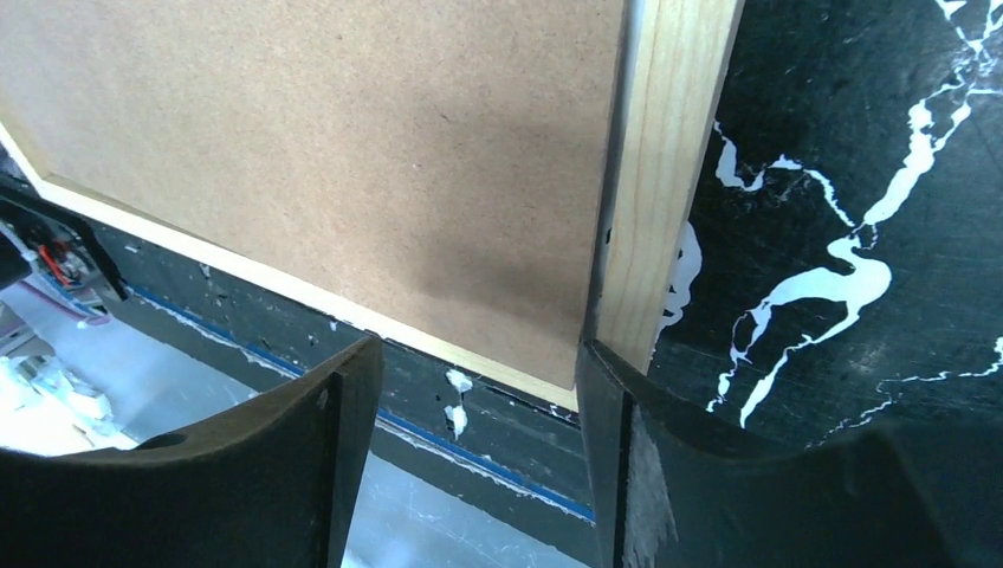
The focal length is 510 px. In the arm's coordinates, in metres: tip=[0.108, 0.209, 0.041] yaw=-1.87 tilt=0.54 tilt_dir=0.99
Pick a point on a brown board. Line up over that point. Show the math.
Brown board: at (360, 136)
Going straight down, the gripper lands at: (507, 308)
Offset right in the picture ≈ -0.049 m
Offset up in the picture ≈ 0.047 m
Picture right, in the arm's axes = (cos(yaw), sin(yaw)) = (cos(-1.87), sin(-1.87)) = (-0.295, -0.956)
Picture up, in the arm's axes = (-sin(yaw), cos(yaw)) = (0.956, -0.295)
Move = offset right × picture right + offset up × picture up = -0.049 × (-0.295, -0.956) + 0.047 × (0.956, -0.295) = (0.059, 0.033) m
Goal = tip + move = (0.108, 0.209) + (0.059, 0.033) = (0.167, 0.242) m
Distance to move = √(0.059² + 0.033²) = 0.068 m
Already lined up (within 0.02 m)? 0.068 ≥ 0.02, so no
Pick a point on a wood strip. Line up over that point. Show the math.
Wood strip: at (687, 26)
Going straight down, the gripper lands at: (507, 308)
Offset right in the picture ≈ 0.034 m
Offset up in the picture ≈ 0.086 m
Picture right, in the arm's axes = (cos(yaw), sin(yaw)) = (cos(-1.87), sin(-1.87)) = (-0.295, -0.956)
Picture up, in the arm's axes = (-sin(yaw), cos(yaw)) = (0.956, -0.295)
Move = offset right × picture right + offset up × picture up = 0.034 × (-0.295, -0.956) + 0.086 × (0.956, -0.295) = (0.072, -0.058) m
Goal = tip + move = (0.108, 0.209) + (0.072, -0.058) = (0.180, 0.151) m
Distance to move = √(0.072² + (-0.058)²) = 0.092 m
Already lined up (within 0.02 m)? 0.092 ≥ 0.02, so no
